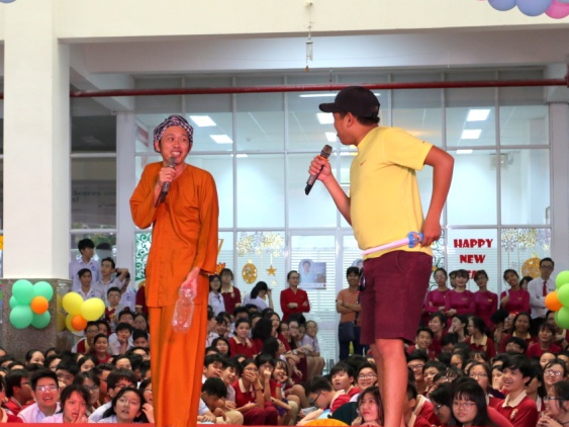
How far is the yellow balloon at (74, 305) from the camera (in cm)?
1196.1
